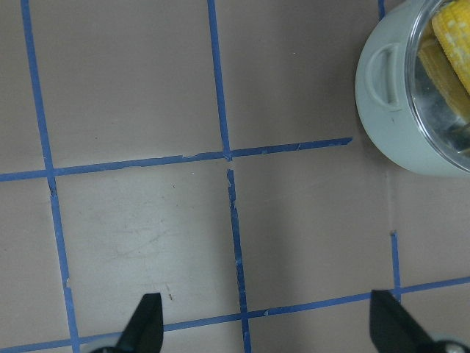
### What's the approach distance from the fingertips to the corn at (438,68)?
About 317 mm

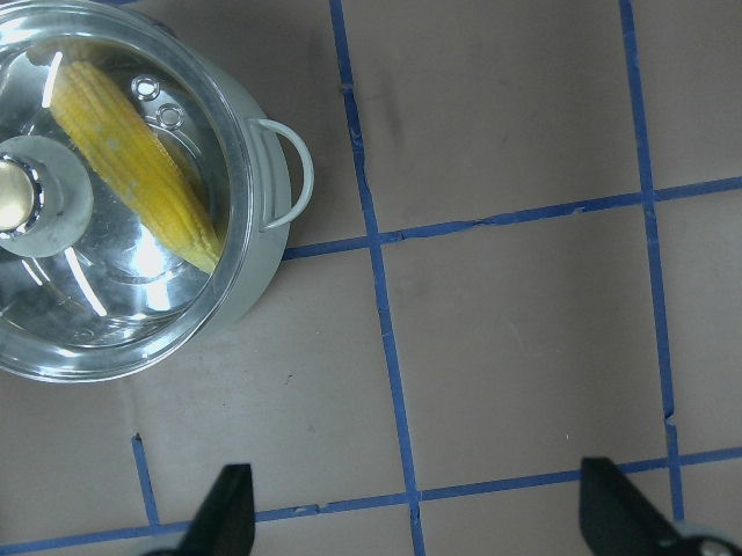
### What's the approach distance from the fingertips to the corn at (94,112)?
About 227 mm

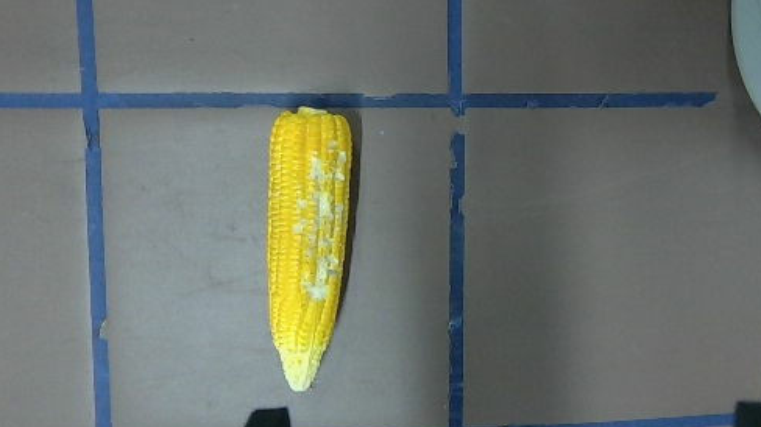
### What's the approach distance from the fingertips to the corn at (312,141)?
About 292 mm

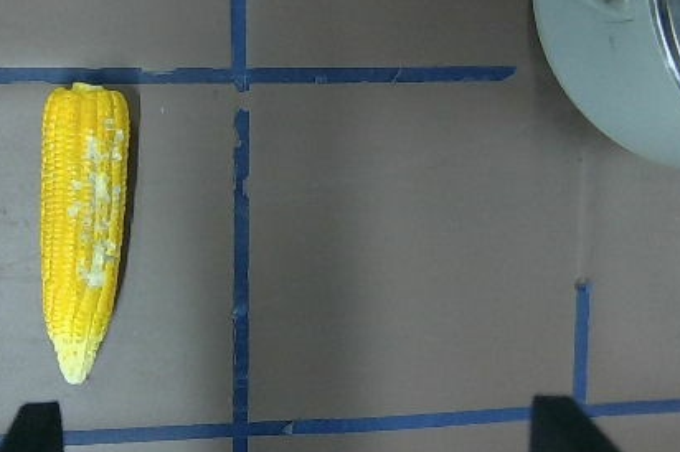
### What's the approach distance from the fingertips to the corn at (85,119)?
About 291 mm

